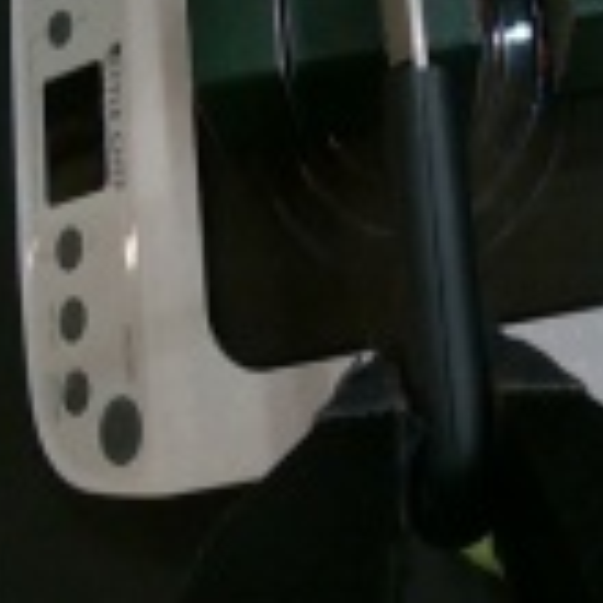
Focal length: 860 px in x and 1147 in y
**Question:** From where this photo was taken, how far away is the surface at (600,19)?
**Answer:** 19.7 cm

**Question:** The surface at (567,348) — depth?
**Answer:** 21.7 cm

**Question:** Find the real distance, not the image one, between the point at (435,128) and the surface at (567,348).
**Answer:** 11.2 cm

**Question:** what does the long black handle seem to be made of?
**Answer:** it looks like smooth black plastic.

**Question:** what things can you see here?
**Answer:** there's a white panel with grey buttons and a dark display, a black-handled utensil, something clear and round, something dark green and the dark gripper.

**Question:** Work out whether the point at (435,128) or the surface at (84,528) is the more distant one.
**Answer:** The surface at (84,528)

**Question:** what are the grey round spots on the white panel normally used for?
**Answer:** they look like buttons, which you'd press to control the device.

